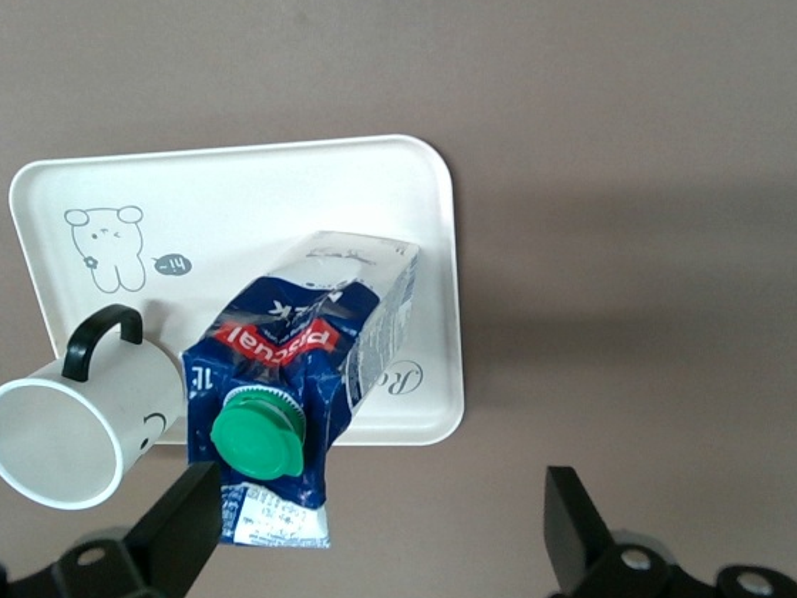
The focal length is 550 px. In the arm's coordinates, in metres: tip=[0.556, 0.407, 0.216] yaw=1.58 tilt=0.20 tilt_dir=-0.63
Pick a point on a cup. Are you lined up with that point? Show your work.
Cup: at (71, 427)
Going straight down, the gripper lands at: (444, 281)
Offset right in the image ≈ -0.261 m
Offset up in the image ≈ -0.102 m
Image right, in the arm's axes = (cos(yaw), sin(yaw)) = (cos(1.58), sin(1.58)) = (-0.009, 1.000)
Image up, in the arm's axes = (-sin(yaw), cos(yaw)) = (-1.000, -0.009)
Move = offset right × image right + offset up × image up = -0.261 × (-0.009, 1.000) + (-0.102) × (-1.000, -0.009) = (0.104, -0.260) m
New position = tip + move = (0.556, 0.407) + (0.104, -0.260) = (0.660, 0.147) m
Distance to move = √(0.104² + (-0.260)²) = 0.280 m
Lined up (within 0.02 m)? 0.280 ≥ 0.02, so no
